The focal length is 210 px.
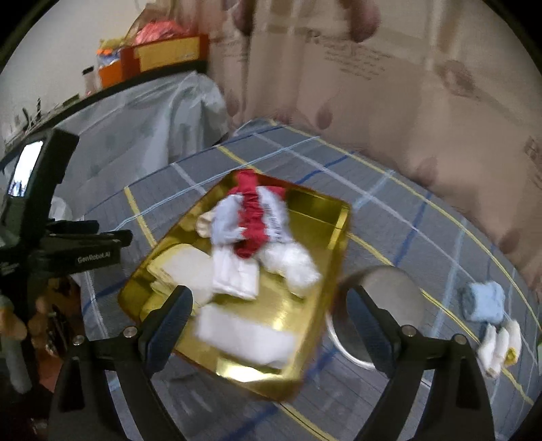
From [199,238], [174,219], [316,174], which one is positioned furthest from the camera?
[316,174]

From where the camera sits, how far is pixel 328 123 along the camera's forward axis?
1.547 ft

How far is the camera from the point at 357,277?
0.666ft

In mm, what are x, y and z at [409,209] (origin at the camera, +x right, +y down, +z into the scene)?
(261, -40, 327)

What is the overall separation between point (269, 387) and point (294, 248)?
0.140 meters

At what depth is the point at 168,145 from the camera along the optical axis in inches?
26.42

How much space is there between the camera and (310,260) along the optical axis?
0.684 feet

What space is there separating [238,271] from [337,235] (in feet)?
0.468

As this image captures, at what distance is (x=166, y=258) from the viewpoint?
194mm

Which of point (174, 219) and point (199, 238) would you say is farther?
point (174, 219)

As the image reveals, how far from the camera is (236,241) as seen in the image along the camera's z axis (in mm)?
211

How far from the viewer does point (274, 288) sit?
22.0cm

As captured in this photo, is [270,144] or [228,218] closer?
[228,218]

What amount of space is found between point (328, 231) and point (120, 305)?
0.857 ft

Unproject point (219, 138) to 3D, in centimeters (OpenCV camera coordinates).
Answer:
(-22.7, -41.1, 84.9)

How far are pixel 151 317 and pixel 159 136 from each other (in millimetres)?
768

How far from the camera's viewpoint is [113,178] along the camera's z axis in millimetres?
608
